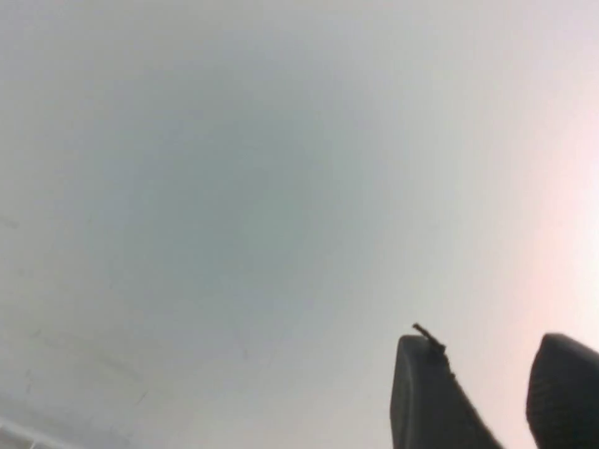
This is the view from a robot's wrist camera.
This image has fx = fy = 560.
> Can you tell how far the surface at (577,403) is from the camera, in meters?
0.104m.
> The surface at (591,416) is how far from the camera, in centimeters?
10.0cm.
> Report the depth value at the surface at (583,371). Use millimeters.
102mm.
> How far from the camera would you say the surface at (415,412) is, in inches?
3.3in.
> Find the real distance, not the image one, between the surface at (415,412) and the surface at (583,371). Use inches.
1.5in.
